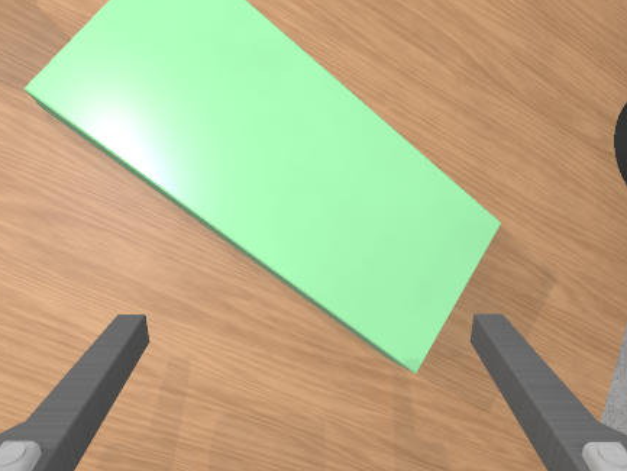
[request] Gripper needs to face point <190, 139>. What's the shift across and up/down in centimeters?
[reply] left: 5.4 / up: 4.1
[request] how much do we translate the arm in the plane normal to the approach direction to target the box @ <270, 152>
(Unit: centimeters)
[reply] left: 1.8 / up: 3.4
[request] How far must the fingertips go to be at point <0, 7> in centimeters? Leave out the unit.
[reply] 20.7
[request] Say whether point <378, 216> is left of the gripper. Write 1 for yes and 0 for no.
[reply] 0
